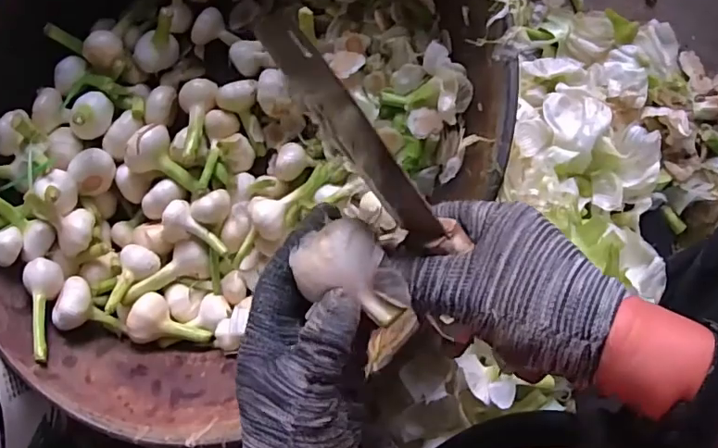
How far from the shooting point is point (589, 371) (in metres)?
0.25

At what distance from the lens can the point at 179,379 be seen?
0.59m

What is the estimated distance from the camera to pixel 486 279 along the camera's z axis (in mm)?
255

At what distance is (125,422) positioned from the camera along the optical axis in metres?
0.51

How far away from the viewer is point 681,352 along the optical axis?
226 millimetres

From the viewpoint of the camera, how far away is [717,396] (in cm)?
22.1
